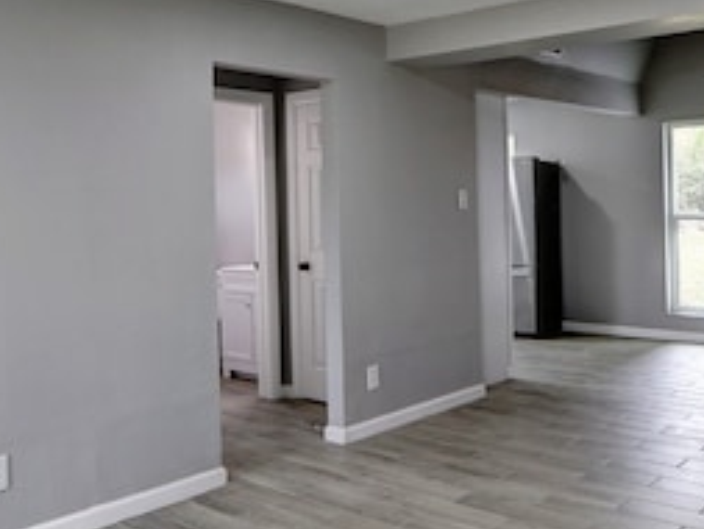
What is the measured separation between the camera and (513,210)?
331 inches

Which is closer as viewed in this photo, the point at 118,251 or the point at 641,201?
the point at 118,251

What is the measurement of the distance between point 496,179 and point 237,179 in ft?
6.50

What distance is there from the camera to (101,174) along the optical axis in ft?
12.1

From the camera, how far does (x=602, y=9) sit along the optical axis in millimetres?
4084

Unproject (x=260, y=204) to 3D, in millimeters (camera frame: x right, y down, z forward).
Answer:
(-624, -426, 5826)

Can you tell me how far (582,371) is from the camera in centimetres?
672

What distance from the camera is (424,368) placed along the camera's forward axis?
17.9ft

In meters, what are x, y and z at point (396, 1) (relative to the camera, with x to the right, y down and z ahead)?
(0.24, -1.40, 4.38)

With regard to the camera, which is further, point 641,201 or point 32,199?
point 641,201

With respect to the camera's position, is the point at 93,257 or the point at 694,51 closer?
the point at 93,257

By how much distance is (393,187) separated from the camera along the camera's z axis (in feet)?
16.9

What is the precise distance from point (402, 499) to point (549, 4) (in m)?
2.58

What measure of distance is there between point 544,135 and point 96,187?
6.15 metres

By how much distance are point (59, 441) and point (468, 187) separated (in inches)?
126

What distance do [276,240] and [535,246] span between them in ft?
11.2

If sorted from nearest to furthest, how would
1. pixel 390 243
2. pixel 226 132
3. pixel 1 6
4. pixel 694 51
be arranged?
pixel 1 6, pixel 390 243, pixel 226 132, pixel 694 51

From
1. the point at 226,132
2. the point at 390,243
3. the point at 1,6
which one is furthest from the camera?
the point at 226,132

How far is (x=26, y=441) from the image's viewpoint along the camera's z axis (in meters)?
3.48

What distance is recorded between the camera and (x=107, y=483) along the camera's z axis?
12.4ft

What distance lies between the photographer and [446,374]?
18.4 ft

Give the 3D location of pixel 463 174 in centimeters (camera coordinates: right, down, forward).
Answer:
(77, -63, 570)

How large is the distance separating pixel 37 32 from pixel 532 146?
642cm
